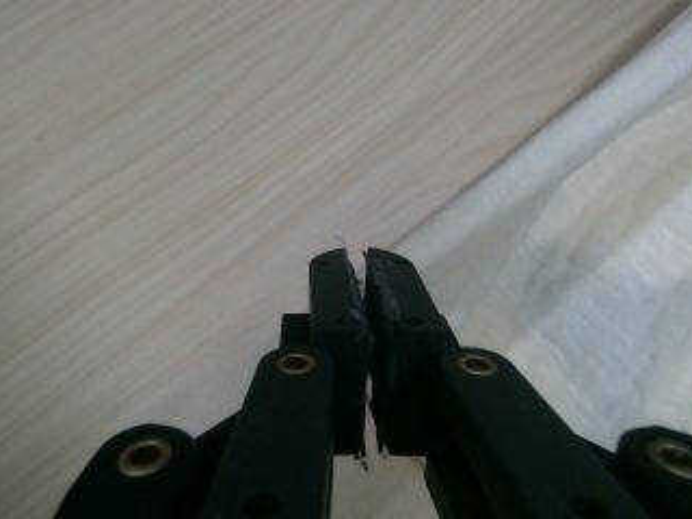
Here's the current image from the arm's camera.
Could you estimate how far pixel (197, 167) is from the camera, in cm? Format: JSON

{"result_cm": 21.2}

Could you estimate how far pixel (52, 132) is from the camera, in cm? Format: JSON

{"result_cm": 23.0}

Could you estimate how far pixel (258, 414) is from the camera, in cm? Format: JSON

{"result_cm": 6.1}

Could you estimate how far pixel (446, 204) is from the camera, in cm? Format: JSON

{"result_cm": 19.3}

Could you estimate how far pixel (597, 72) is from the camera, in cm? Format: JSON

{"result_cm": 22.3}

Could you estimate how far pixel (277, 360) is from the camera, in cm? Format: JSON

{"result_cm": 7.3}

